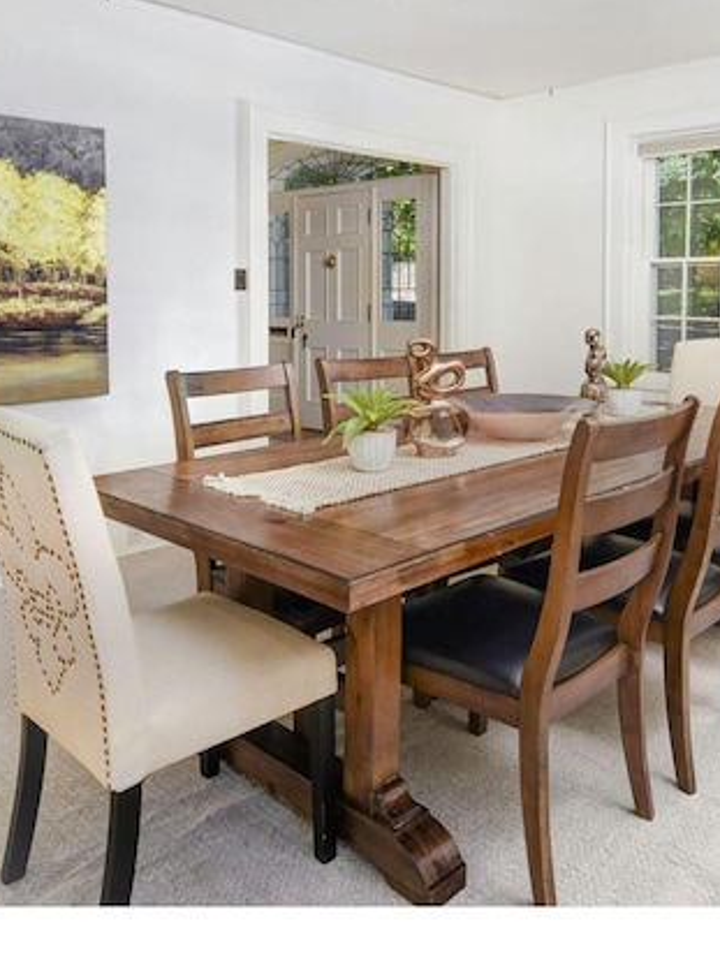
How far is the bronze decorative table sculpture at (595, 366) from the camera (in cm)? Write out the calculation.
Endpoints: (597, 329), (593, 401)
Real span ≈ 24.9 cm
Apparent span = √((597 - 593)² + (401 - 329)²) = 72 px
Focal length ≈ 920 px
Depth = focal length × real span / apparent span = 920 × 24.9 / 72 = 318.2 cm
